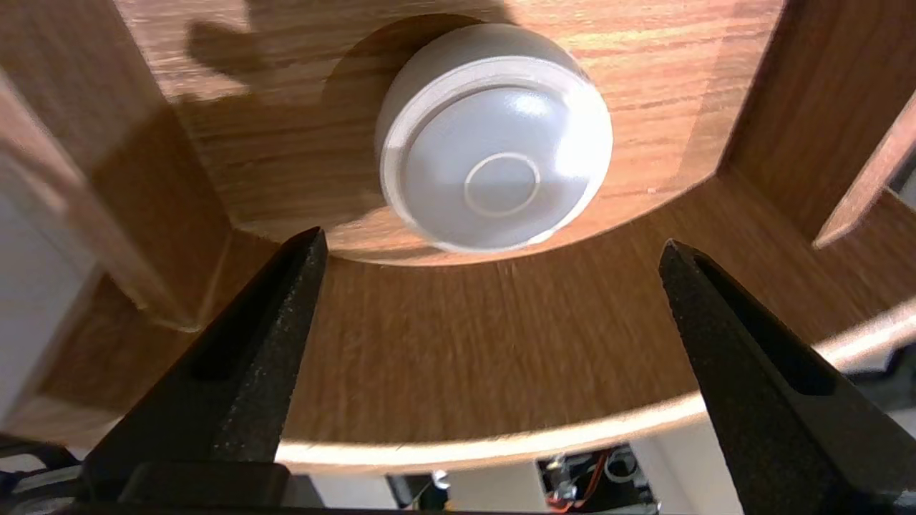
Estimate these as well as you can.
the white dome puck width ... 7.6 cm.
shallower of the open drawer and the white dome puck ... The white dome puck.
